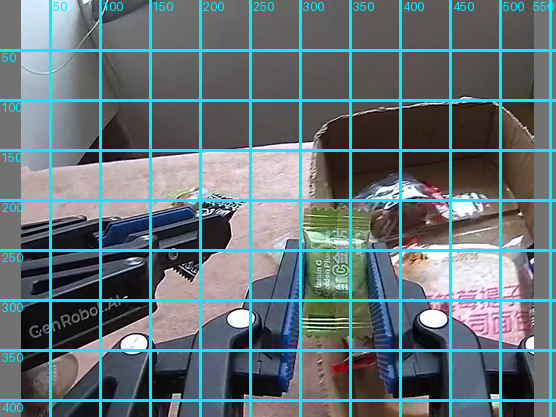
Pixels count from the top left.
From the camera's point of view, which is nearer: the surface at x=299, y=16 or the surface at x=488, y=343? the surface at x=488, y=343
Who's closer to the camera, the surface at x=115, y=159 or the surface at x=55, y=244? the surface at x=55, y=244
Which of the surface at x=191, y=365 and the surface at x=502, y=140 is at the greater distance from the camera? the surface at x=502, y=140
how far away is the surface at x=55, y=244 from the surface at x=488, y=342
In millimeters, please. 179mm
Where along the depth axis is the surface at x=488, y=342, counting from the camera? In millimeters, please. 71mm
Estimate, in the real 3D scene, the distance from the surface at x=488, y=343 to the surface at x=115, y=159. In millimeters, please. 1042mm
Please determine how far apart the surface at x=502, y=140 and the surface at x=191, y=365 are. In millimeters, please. 298mm
